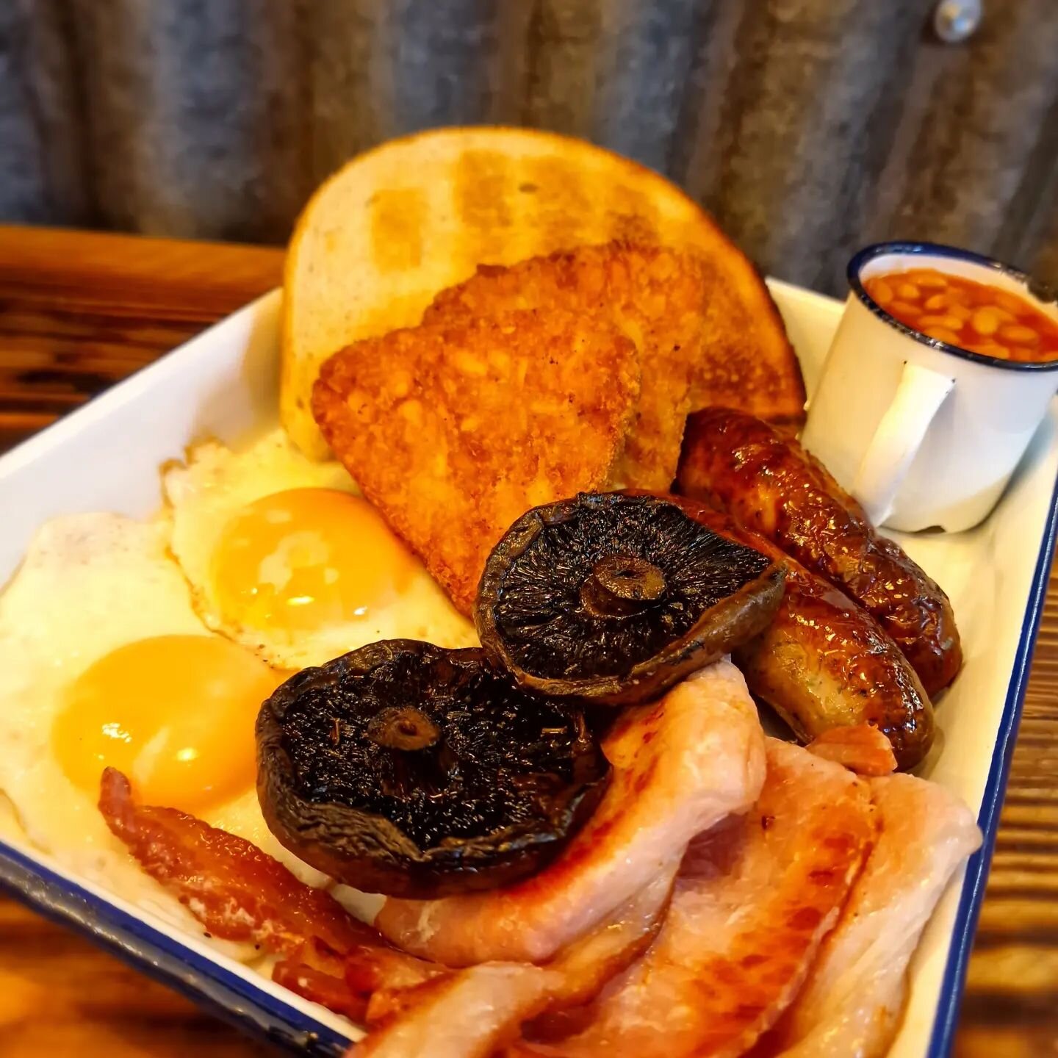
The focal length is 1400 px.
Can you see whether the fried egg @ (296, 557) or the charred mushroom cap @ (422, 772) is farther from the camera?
fried egg
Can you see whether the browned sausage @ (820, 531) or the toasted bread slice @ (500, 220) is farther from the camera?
toasted bread slice
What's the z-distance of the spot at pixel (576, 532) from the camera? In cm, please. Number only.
27.0
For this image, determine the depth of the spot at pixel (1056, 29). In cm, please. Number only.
41.2
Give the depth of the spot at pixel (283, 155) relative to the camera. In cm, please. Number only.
46.7
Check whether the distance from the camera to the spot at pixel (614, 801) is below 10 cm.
No
